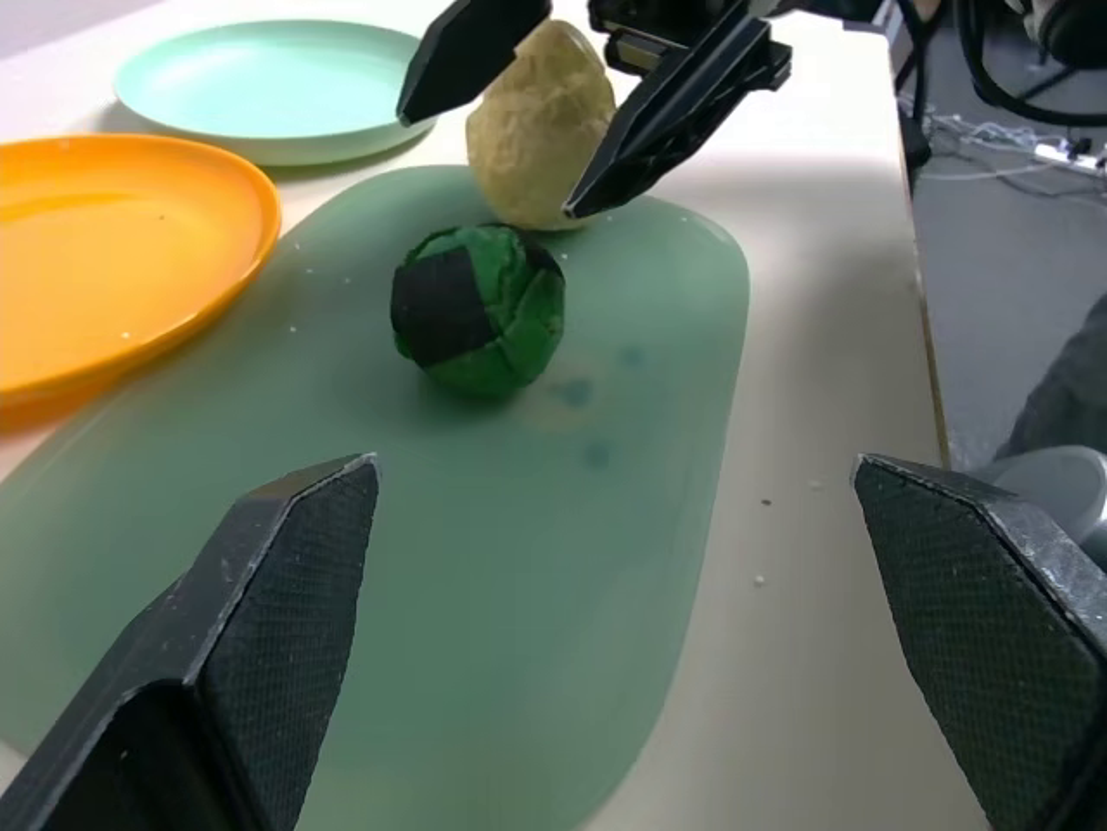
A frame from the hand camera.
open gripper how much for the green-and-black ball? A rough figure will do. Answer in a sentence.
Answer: The estimated width of the green-and-black ball is 2 inches.
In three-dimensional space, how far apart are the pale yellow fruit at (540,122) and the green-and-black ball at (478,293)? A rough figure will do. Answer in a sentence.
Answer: Taking depth into account, the pale yellow fruit at (540,122) and the green-and-black ball at (478,293) are 4 inches apart.
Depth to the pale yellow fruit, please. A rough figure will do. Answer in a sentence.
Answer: In camera coordinates, the pale yellow fruit has a depth of 11 inches.
